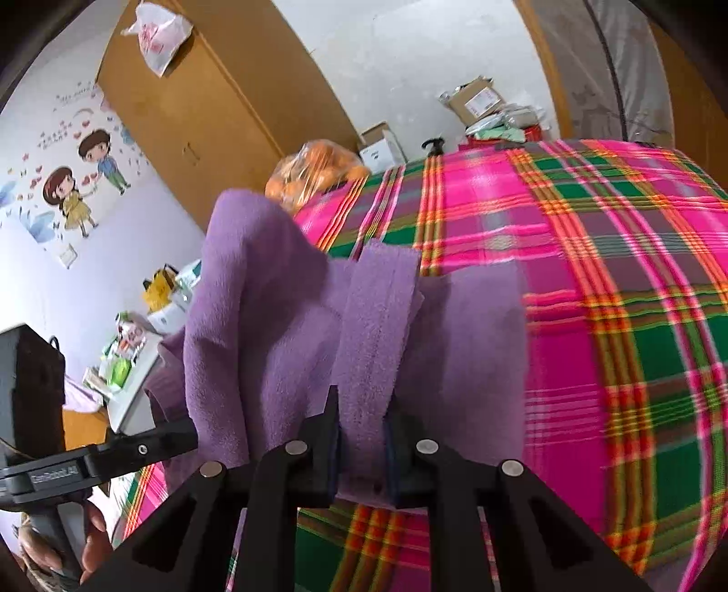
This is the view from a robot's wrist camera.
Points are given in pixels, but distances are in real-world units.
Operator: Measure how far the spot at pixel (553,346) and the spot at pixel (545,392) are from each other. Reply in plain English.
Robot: About 0.029 metres apart.
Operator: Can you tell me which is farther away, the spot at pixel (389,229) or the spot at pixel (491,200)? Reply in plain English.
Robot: The spot at pixel (389,229) is farther.
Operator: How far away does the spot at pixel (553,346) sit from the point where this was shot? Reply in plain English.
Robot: I'd say 0.131 metres.
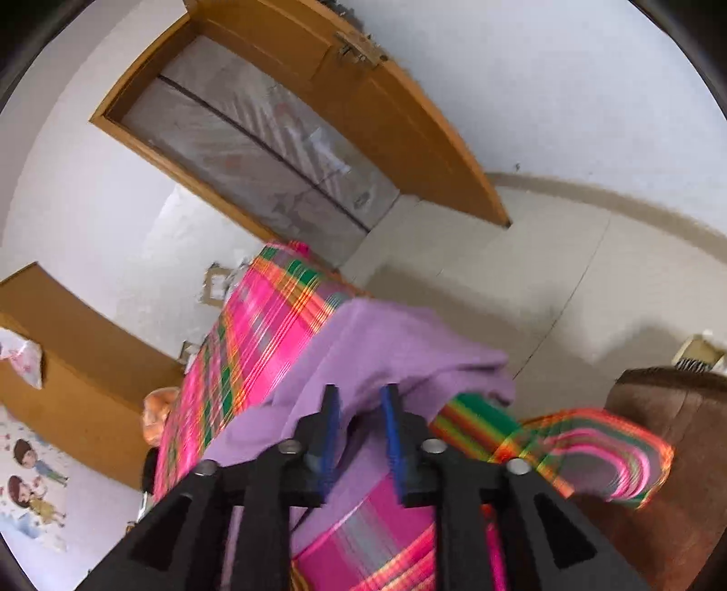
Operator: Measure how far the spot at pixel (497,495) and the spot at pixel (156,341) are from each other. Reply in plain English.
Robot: About 1.894 metres apart.
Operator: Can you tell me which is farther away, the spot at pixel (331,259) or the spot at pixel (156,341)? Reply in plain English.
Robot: The spot at pixel (331,259) is farther.
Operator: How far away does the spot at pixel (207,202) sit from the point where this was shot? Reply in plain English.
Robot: I'd say 1.224 metres.
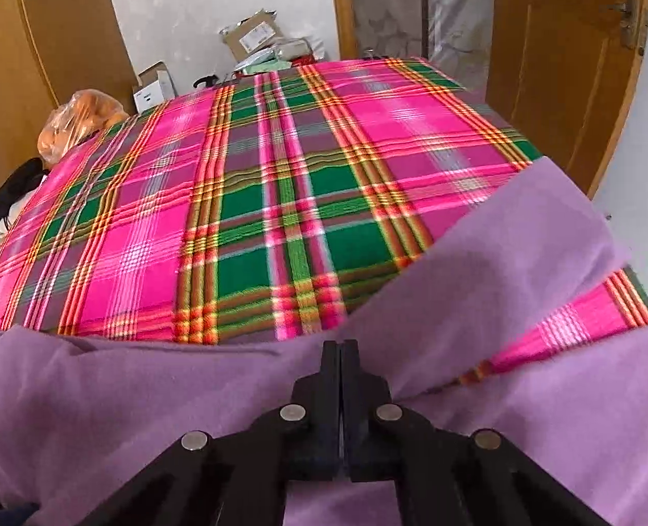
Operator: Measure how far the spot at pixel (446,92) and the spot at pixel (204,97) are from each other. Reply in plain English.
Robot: About 0.378 metres apart.
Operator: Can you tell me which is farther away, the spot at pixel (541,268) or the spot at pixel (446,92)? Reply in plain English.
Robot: The spot at pixel (446,92) is farther.
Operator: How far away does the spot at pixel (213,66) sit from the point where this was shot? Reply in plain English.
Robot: I'd say 1.134 metres.
